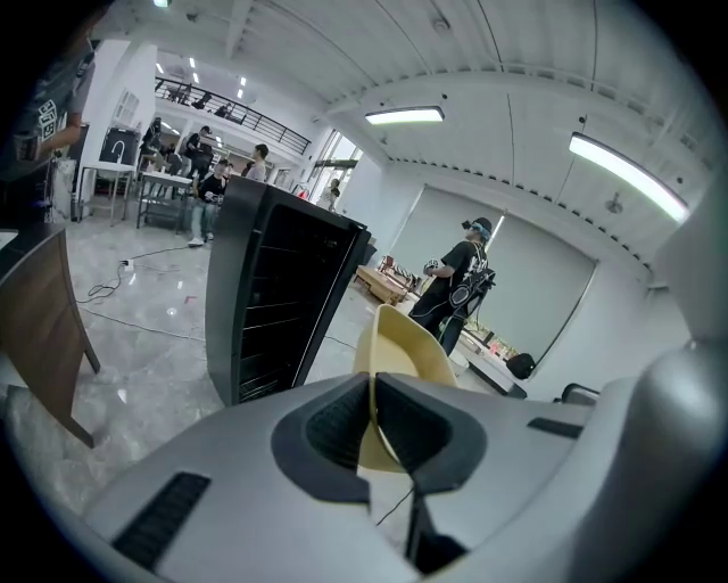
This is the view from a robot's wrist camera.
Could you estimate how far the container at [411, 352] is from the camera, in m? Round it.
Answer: 0.20
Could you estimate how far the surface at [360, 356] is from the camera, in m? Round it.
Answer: 0.14
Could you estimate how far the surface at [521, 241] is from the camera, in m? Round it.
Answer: 2.20
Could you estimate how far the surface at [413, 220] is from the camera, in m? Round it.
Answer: 3.46
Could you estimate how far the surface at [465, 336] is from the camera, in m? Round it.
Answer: 2.51
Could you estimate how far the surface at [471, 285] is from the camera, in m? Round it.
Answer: 1.24
